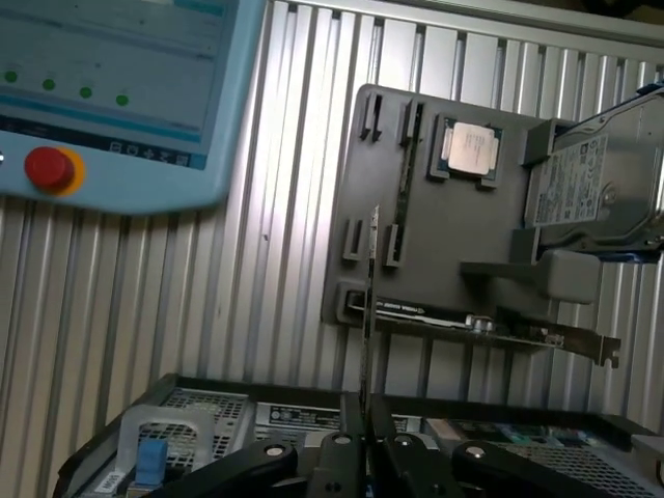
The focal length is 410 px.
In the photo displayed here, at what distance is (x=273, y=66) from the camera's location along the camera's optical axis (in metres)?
0.37

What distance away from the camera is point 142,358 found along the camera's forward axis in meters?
0.35

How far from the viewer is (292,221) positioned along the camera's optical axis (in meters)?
0.37

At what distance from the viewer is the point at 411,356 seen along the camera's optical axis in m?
0.38

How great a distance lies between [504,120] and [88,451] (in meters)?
0.40

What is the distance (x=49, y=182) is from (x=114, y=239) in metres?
0.07

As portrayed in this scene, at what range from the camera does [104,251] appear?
1.156 ft

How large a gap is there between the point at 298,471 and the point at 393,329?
0.912 feet

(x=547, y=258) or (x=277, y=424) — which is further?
(x=277, y=424)

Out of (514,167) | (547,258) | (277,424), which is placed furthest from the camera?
(514,167)

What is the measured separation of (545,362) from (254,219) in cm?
30.5

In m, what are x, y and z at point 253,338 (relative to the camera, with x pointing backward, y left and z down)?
(-0.363, 0.069, 0.075)

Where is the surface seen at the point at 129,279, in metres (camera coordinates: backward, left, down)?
(-0.354, 0.176, 0.022)

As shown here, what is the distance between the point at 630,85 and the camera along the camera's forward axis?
39.3cm

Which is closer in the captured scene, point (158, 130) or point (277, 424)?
point (158, 130)

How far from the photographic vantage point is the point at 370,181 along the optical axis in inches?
14.34

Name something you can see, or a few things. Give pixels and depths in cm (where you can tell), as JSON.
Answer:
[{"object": "tray", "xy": [436, 249], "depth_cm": 36.8}, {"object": "red button", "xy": [51, 168], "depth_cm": 29.3}, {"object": "ram", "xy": [368, 311]}, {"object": "processor", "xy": [469, 149], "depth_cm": 35.7}, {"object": "silver hard drive", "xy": [597, 187], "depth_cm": 27.8}]

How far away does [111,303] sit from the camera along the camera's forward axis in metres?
0.35
